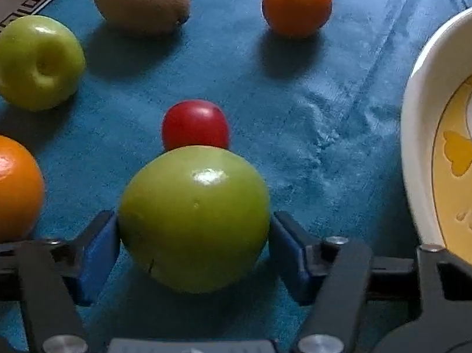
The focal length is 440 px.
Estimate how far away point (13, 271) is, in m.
0.088
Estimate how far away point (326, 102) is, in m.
0.207
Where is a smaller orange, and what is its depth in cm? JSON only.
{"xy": [296, 5], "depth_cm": 21.8}
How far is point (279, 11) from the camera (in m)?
0.224
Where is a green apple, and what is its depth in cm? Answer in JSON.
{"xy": [192, 218], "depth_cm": 12.2}
